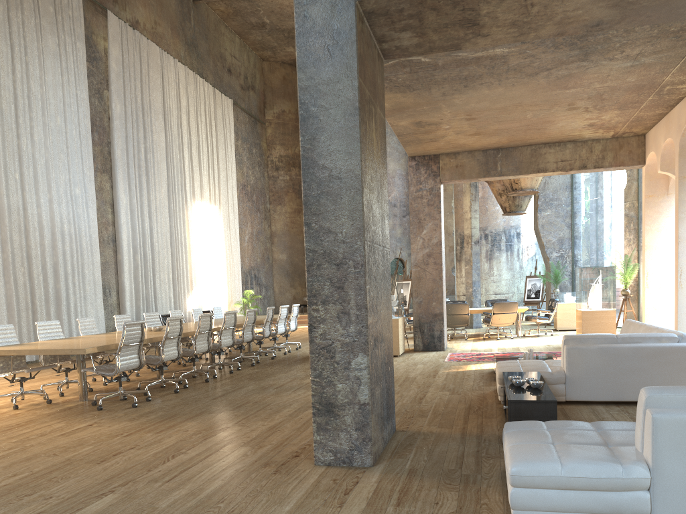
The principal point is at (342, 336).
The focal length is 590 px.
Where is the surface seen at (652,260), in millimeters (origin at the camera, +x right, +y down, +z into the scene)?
(5644, -1398, 10747)

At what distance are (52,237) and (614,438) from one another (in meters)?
12.7

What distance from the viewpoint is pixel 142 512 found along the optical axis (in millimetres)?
3545

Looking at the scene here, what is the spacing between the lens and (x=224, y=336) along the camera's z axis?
974cm

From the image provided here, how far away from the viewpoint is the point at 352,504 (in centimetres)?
355

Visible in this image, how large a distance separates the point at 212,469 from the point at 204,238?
16.6 meters

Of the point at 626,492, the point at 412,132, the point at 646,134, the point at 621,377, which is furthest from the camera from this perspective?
the point at 646,134

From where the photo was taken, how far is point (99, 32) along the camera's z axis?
1496cm

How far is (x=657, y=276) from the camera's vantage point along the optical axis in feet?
35.3

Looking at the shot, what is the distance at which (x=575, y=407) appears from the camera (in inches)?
236

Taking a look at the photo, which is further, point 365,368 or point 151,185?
point 151,185

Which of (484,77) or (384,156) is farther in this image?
(484,77)

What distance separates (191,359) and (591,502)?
22.7 ft

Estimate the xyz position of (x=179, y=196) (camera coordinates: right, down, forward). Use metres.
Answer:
(-5.09, -4.38, 18.37)

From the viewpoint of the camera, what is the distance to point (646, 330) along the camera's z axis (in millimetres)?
7109

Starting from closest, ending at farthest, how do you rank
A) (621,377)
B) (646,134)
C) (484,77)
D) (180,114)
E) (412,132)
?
(621,377)
(484,77)
(412,132)
(646,134)
(180,114)

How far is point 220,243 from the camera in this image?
21240 millimetres

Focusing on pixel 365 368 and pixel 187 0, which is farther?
pixel 187 0

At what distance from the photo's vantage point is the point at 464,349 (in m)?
12.0

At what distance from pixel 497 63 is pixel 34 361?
35.5 ft

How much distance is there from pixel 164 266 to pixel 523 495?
52.1 feet

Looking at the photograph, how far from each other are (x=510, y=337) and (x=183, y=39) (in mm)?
14290

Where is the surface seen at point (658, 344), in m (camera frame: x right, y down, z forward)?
(3.18, 0.08, 5.92)
